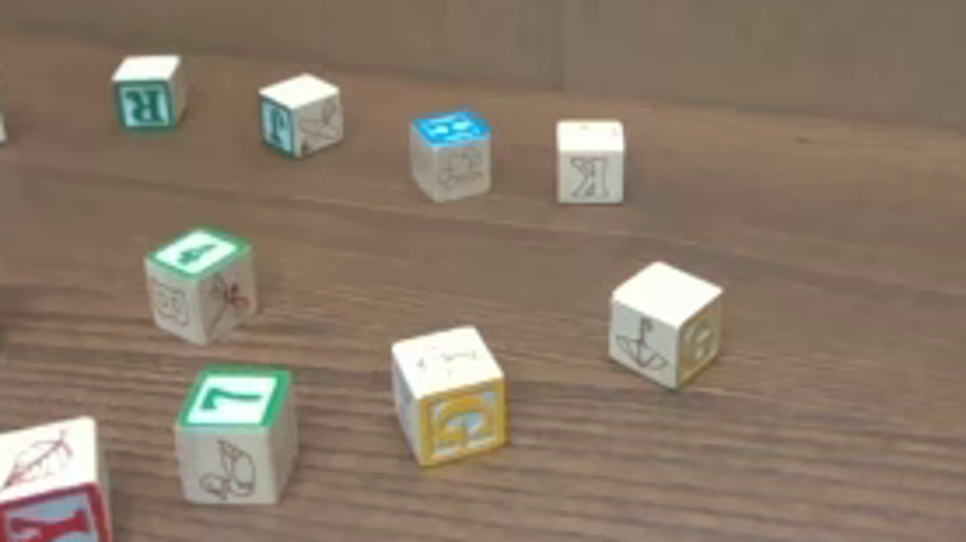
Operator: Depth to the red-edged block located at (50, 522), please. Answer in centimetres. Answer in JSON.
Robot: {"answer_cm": 32}
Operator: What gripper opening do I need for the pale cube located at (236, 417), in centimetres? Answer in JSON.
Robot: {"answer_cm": 4}
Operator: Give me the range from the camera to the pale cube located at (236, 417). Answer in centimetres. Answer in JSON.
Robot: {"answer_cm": 34}
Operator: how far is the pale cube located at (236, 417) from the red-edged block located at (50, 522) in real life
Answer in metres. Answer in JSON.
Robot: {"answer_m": 0.06}
